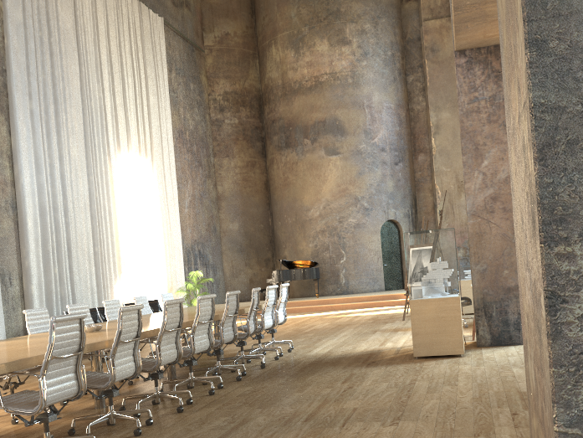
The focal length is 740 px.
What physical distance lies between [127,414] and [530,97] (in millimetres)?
4617

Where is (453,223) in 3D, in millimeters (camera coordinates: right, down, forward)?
(3595, 112, 16567)

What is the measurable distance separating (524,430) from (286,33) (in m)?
21.2

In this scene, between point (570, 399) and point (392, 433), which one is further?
point (392, 433)

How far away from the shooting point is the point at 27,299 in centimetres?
1333

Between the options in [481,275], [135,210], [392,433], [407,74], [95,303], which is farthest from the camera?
[407,74]

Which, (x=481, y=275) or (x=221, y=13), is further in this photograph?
(x=221, y=13)

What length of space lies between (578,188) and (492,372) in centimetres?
563

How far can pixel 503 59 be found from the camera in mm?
3203

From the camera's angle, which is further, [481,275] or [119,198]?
[119,198]

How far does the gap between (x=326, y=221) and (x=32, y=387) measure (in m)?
15.5

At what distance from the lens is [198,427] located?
5.74 m

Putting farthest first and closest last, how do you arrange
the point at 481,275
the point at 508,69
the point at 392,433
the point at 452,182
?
the point at 452,182 → the point at 481,275 → the point at 392,433 → the point at 508,69

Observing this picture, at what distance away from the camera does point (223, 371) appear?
361 inches

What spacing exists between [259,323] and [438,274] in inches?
661

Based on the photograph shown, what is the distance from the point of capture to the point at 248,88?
25.9m

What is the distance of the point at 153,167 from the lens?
1952 cm

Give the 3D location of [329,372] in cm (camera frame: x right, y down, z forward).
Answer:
(43, 176, 834)

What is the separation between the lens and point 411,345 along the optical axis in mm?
10434

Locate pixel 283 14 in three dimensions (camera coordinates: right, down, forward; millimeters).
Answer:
(-267, -6600, 24743)

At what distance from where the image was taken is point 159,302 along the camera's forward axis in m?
17.0

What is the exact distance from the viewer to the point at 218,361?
27.6ft

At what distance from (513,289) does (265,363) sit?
3.35 metres
